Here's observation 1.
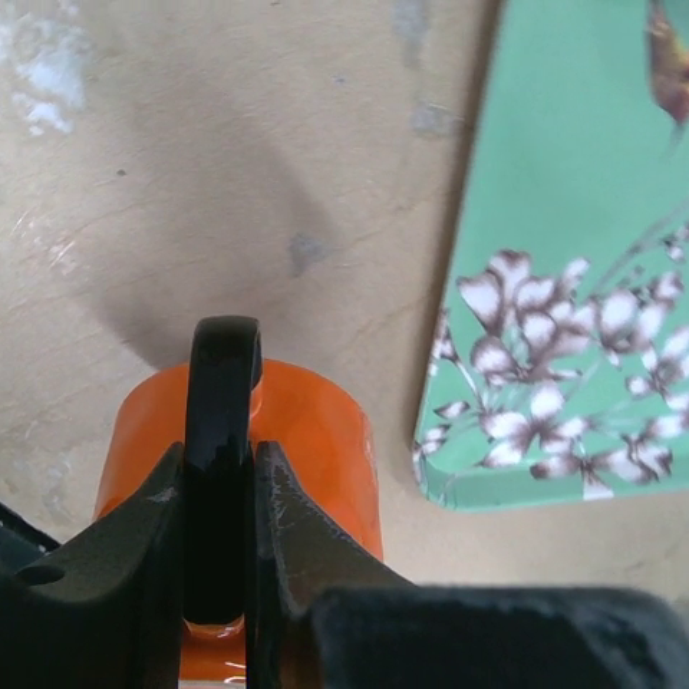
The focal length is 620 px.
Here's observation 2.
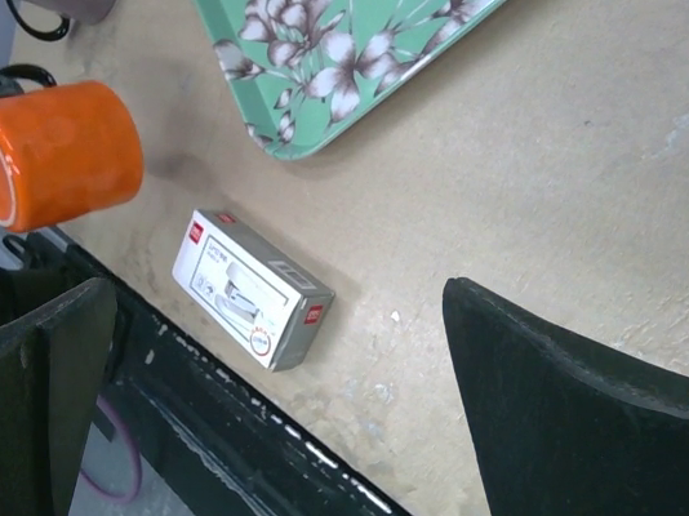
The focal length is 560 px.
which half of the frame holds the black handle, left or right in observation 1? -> left
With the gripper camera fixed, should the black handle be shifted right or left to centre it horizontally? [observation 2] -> right
